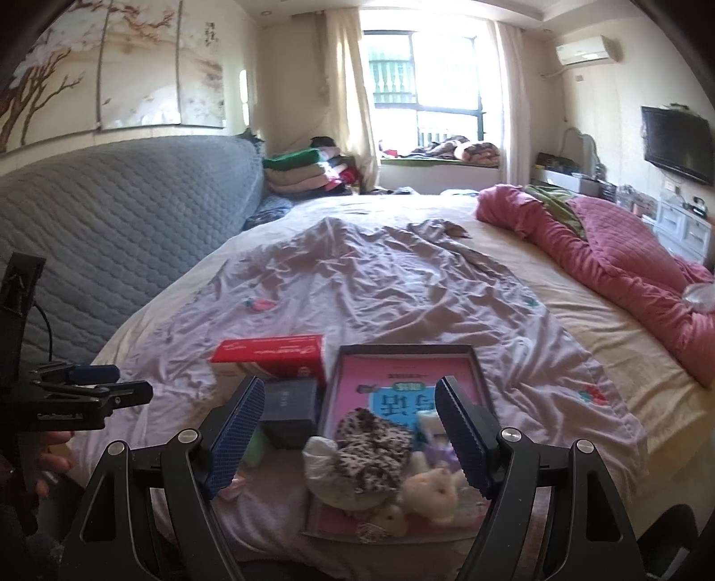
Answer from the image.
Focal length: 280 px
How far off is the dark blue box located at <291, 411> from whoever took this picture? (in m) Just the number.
0.314

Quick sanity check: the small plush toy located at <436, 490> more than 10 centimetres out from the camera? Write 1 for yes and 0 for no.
1

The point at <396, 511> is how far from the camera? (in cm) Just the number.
21.3

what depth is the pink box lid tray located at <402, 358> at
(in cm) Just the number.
44.8

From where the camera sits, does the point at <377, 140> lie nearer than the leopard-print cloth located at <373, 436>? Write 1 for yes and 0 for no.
0

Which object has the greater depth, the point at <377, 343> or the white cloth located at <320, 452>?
point at <377, 343>

